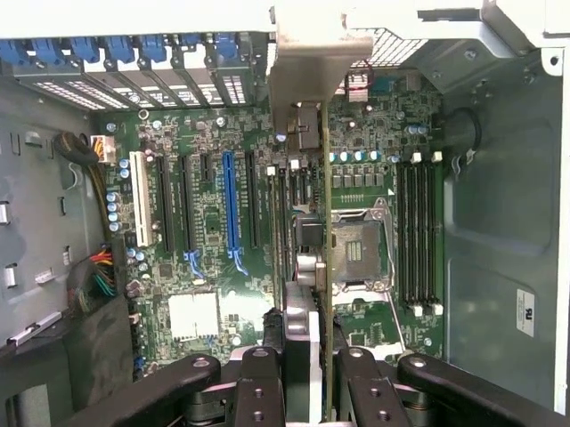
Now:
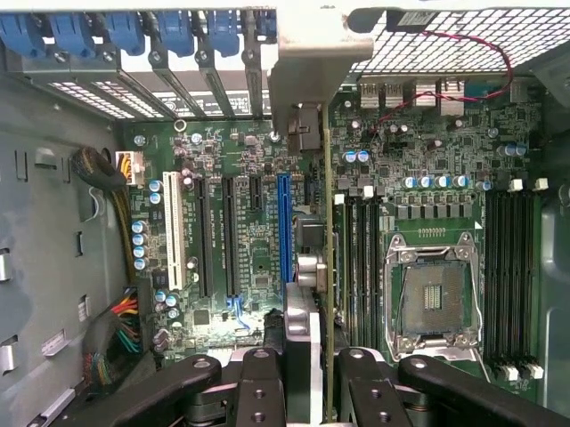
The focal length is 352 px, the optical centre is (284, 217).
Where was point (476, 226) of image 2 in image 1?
[390, 192]
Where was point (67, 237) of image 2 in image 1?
[52, 200]
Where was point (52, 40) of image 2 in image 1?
[34, 53]
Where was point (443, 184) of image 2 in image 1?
[359, 158]
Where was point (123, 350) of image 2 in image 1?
[101, 292]
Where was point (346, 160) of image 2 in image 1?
[278, 140]
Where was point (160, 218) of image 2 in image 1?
[129, 189]
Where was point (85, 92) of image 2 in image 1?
[61, 89]
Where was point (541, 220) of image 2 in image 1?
[443, 186]
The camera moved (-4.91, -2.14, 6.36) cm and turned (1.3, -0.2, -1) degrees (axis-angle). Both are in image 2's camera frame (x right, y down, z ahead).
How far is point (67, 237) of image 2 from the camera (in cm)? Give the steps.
Match in image 1: (52, 200)
Lens distortion: small
With the camera's turn undone = (52, 200) rotated by (-1.3, 0.2, 1) degrees = (54, 204)
Parallax in y = 204 − 237 = -33 px
Pixels from centre = 204 − 217 = -13 px
Depth = (focal length × move down − pixels from centre × move ahead) ÷ parallax = (352 × (-2.14) − (-13) × 6.36) ÷ (-33) = (-753.28 − (-82.68)) ÷ (-33) = -670.6 ÷ (-33) = 20.3 cm
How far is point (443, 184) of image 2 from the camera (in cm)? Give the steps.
Match in image 1: (359, 158)
Lens distortion: small
With the camera's turn undone = (359, 158) rotated by (-1.3, 0.2, 1) degrees = (361, 167)
Parallax in x = 361 − 443 = -82 px
Pixels from centre = 361 − 284 = 77 px
Depth = (focal length × move right − pixels from centre × move ahead) ÷ parallax = (352 × (-4.91) − 77 × 6.36) ÷ (-82) = (-1728.32 − 489.72) ÷ (-82) = -2218.04 ÷ (-82) = 27.0 cm
